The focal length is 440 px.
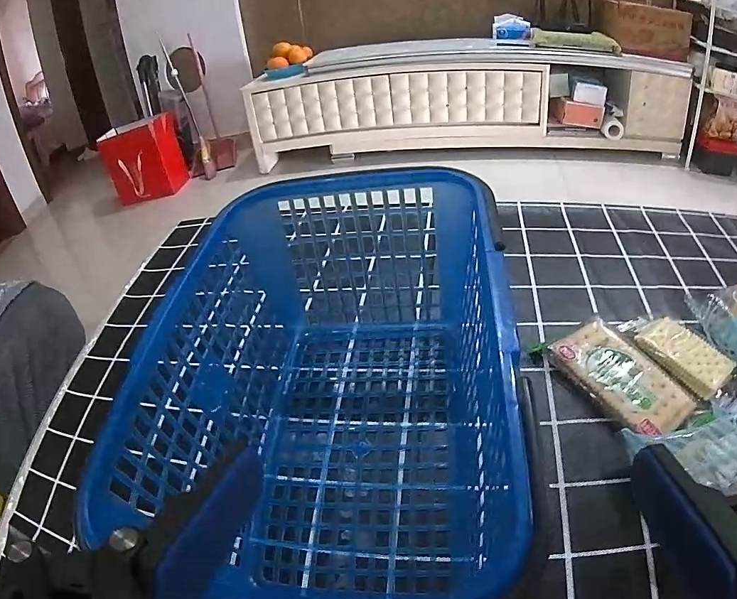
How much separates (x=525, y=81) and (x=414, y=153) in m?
0.51

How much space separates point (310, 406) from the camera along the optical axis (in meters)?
0.31

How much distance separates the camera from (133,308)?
1.462ft

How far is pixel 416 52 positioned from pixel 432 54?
0.200ft

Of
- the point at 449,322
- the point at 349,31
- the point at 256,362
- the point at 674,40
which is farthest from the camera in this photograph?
the point at 349,31

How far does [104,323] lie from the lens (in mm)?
435

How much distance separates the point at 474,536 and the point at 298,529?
10.6 centimetres

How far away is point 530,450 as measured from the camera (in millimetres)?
125

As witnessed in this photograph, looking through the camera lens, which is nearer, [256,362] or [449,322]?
[256,362]

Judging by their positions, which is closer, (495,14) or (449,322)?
(449,322)

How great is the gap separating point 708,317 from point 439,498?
0.895 feet

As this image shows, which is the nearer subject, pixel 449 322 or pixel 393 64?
pixel 449 322

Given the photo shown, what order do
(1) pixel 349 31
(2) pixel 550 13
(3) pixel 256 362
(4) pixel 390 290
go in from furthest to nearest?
(1) pixel 349 31, (2) pixel 550 13, (4) pixel 390 290, (3) pixel 256 362

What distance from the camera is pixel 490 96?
139.3cm

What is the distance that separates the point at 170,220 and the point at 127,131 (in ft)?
1.56

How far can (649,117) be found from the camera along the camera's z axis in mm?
1295

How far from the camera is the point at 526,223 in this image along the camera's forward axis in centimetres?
43.6

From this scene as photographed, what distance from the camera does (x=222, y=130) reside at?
1.97 metres

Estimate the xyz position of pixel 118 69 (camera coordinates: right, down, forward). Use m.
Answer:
(-1.938, -1.680, 2.519)

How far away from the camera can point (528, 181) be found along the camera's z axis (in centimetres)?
135.9

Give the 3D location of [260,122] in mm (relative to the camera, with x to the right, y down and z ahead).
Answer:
(-448, -694, 1596)

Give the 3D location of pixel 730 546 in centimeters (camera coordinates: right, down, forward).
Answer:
(6.4, 4.6, 4.9)

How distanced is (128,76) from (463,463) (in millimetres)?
3443
